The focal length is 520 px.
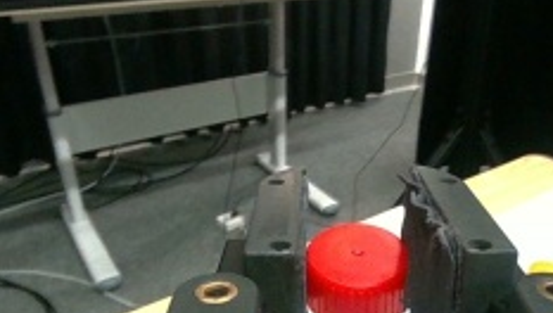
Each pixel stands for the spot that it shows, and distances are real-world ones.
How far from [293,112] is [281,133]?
646 millimetres

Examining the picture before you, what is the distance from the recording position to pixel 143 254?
154.3 cm

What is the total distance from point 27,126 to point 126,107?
21.66 inches

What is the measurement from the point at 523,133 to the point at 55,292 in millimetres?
1379

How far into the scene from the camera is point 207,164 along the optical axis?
210.1 cm

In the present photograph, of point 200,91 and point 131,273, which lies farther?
point 200,91

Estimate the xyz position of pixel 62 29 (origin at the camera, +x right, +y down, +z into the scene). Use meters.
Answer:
(-0.704, -0.417, 1.777)

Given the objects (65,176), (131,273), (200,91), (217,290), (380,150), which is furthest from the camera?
(380,150)

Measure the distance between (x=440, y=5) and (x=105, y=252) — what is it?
3.846 ft

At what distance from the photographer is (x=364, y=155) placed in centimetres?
217.1

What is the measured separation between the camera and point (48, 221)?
172.4cm

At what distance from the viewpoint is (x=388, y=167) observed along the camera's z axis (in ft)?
6.808

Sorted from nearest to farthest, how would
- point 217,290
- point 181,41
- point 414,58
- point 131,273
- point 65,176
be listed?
point 217,290
point 131,273
point 65,176
point 181,41
point 414,58

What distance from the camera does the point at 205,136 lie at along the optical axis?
2363 mm

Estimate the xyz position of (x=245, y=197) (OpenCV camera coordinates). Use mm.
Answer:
(-108, 151, 1854)

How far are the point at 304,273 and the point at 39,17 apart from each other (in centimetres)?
108.6

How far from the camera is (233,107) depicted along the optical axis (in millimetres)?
1881

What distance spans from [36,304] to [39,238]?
33.0 cm

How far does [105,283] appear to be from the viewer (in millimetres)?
1387

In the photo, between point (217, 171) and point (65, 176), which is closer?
point (65, 176)

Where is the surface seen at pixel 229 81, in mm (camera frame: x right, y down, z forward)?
(-160, -255, 1816)

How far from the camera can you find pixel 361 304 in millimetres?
89

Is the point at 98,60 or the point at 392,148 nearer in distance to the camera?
the point at 98,60
